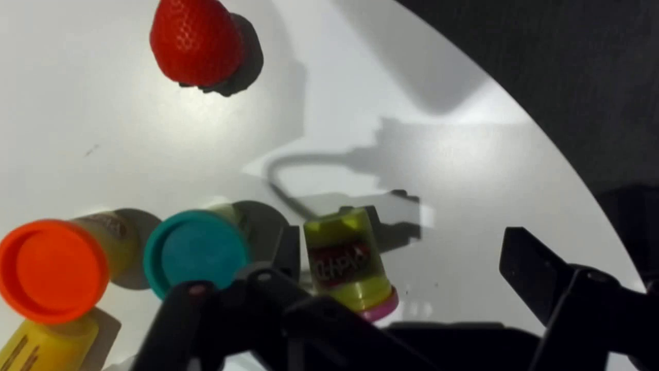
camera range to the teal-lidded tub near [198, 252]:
18.8 cm
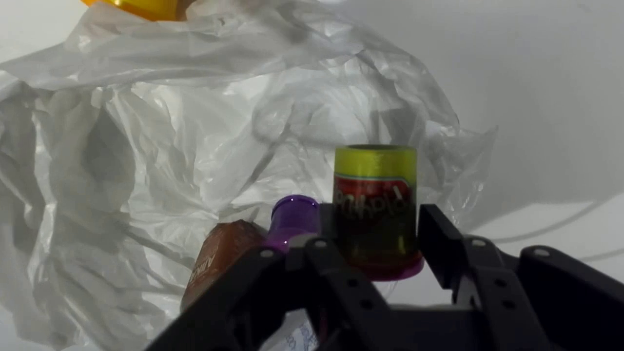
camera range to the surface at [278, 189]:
28.8 cm
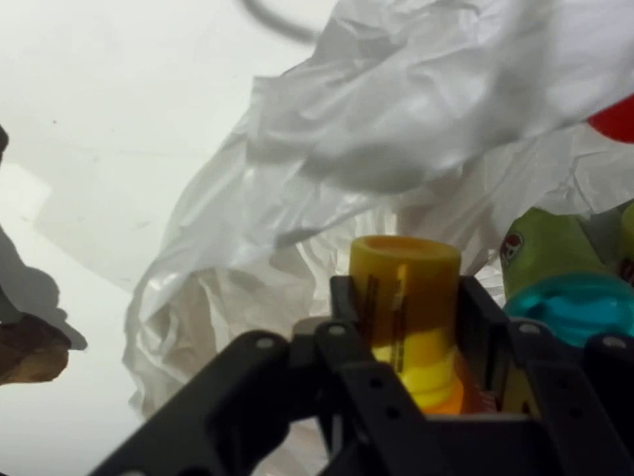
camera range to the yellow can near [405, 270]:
14.9 cm
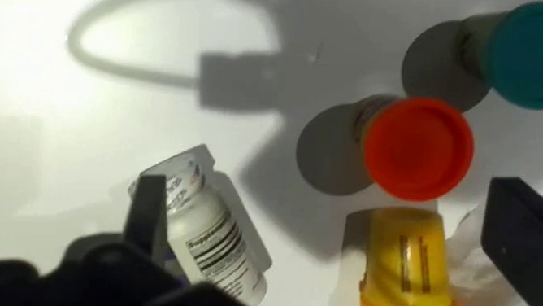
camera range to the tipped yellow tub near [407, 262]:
32.0 cm
